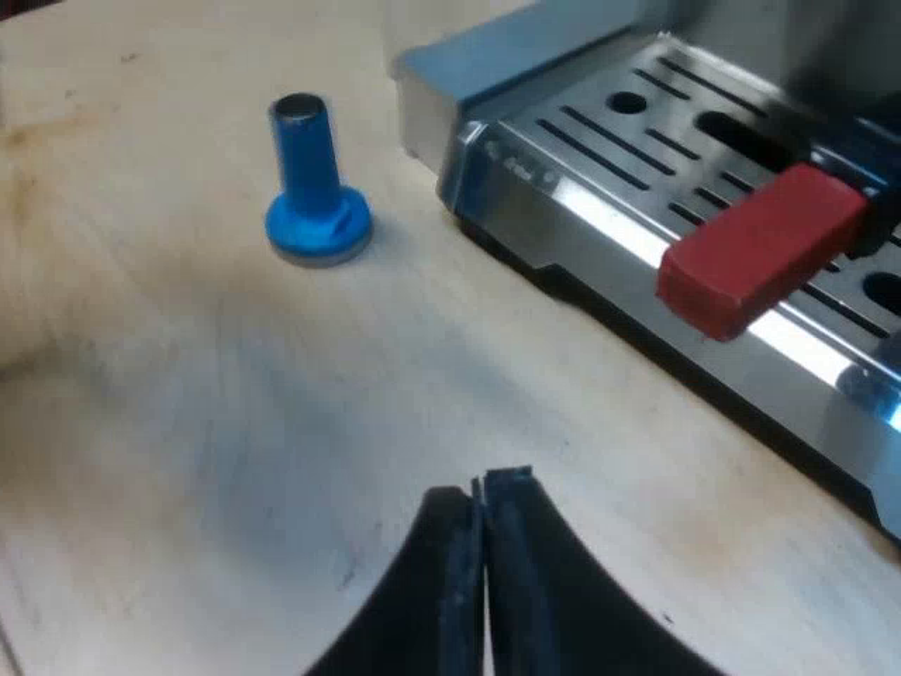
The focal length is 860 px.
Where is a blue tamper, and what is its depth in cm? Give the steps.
Location: (317, 221)
Edge pixels: (318, 97), (318, 265)
Size in the image = 265 − 97 = 168 px
True size ≈ 7.5 cm
Distance = focal length × true size ÷ size in the image = 860 × 7.5 ÷ 168 = 38.4 cm
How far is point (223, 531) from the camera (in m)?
0.31
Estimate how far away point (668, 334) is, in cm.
33.5
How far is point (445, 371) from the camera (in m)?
0.36
